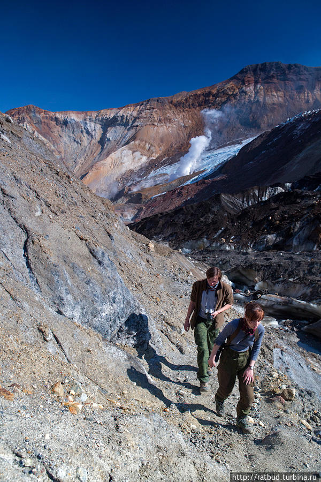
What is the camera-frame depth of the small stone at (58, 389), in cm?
234.6
